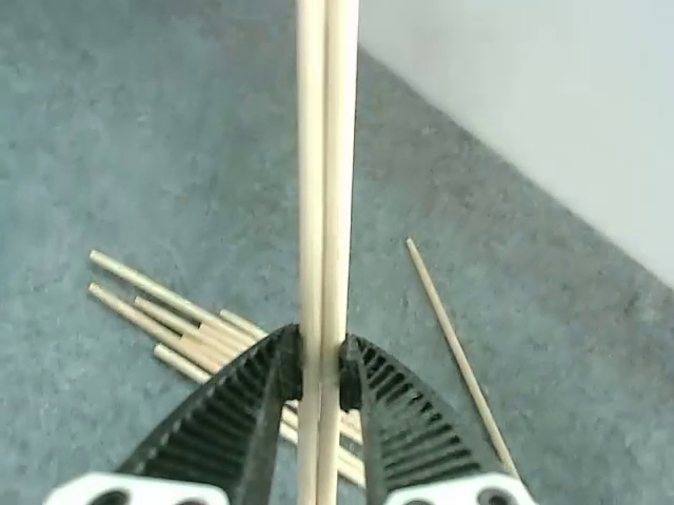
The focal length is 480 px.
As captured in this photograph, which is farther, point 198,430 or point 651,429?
point 651,429

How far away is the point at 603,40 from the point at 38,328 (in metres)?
0.45

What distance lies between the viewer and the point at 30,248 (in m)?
0.33

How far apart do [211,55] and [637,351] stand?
0.47 meters

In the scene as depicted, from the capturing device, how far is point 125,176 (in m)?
0.38

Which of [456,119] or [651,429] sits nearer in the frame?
[651,429]

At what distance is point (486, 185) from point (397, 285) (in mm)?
159

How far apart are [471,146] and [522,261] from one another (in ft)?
0.45

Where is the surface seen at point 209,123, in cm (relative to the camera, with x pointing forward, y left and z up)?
(43.7, 11.2, 11.3)

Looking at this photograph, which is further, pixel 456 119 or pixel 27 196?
pixel 456 119

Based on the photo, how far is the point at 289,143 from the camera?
44.3 centimetres

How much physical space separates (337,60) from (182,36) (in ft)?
1.51

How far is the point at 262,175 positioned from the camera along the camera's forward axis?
41.3 cm

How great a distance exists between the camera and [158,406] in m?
0.29

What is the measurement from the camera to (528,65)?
419 millimetres

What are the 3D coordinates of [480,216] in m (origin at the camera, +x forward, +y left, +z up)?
(0.439, -0.135, 0.029)

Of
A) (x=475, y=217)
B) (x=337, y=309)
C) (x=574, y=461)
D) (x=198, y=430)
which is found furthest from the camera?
(x=475, y=217)

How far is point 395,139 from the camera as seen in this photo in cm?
47.4

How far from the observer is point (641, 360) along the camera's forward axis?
0.39 meters

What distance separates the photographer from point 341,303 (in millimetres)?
125

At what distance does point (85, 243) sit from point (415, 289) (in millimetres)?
244

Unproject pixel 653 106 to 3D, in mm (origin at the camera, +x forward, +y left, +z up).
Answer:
(371, -248, 109)

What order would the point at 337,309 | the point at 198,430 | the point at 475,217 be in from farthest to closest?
the point at 475,217
the point at 337,309
the point at 198,430
